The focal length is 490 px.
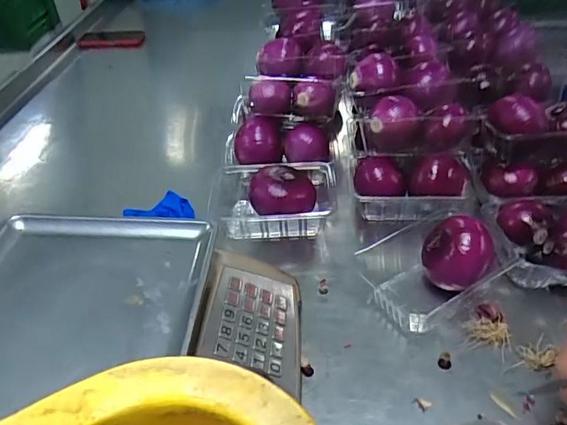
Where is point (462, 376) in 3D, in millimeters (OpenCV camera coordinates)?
(188, 172, 512)

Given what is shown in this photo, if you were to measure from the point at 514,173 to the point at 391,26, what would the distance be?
1.452ft

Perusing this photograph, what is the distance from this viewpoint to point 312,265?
69.3 cm

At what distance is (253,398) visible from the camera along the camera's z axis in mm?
187

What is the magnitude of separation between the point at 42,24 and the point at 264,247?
5.761 feet

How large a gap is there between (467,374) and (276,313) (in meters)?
0.213

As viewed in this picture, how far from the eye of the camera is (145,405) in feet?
0.622

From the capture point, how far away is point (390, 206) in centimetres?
70.5

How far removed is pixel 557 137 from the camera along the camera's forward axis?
667mm

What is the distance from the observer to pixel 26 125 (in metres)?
0.971

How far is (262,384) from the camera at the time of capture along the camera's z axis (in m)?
0.192

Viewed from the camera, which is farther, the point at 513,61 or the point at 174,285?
the point at 513,61

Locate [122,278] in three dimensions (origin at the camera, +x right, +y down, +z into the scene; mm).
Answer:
(-165, 67, 506)

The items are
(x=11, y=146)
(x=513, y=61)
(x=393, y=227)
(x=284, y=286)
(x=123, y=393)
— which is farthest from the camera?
(x=11, y=146)

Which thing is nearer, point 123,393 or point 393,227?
point 123,393

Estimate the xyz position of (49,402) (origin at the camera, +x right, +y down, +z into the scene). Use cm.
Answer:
(-9.1, 7.4, 19.3)

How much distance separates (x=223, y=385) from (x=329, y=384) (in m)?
0.353

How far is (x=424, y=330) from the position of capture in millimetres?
541

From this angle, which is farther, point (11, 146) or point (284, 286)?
point (11, 146)

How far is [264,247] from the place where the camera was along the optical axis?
2.277 ft

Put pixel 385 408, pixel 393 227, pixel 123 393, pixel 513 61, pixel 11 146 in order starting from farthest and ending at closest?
pixel 11 146
pixel 513 61
pixel 393 227
pixel 385 408
pixel 123 393

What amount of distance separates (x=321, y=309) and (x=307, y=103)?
1.154 feet

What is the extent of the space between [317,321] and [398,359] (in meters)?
0.102
